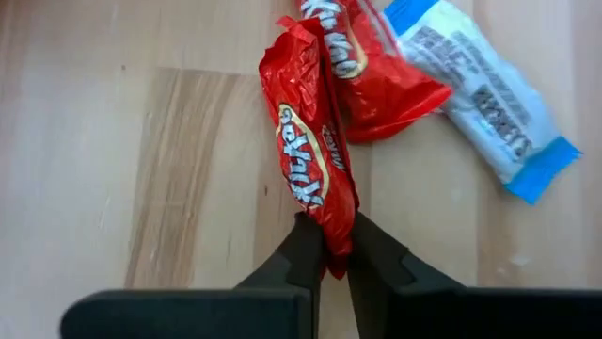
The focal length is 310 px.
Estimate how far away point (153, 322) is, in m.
0.036
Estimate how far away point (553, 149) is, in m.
0.117
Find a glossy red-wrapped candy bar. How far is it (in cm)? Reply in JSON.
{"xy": [313, 168], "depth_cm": 9.2}
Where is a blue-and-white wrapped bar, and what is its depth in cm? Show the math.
Position in the image: (489, 99)
Edges: (448, 114), (509, 63)
Span in pixels = sqrt((509 - 448)^2 + (114 - 63)^2) = 80 px
Actual span ≈ 2.9 cm
Depth = focal length * actual span / span in pixels = 310 * 2.9 / 80 = 11.2 cm
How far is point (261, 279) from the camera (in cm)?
6.2
